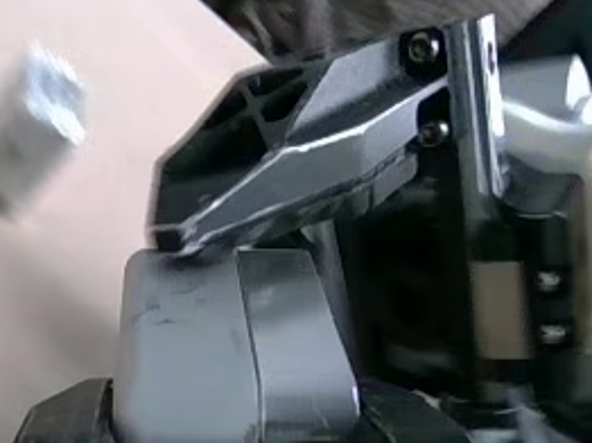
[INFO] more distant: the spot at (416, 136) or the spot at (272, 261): The spot at (416, 136).
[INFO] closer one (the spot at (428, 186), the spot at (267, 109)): The spot at (267, 109).
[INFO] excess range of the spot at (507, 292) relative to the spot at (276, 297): 65 mm.
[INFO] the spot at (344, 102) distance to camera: 138 mm.
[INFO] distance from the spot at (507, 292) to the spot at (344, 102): 51 mm.
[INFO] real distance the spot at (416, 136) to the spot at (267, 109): 36 mm.
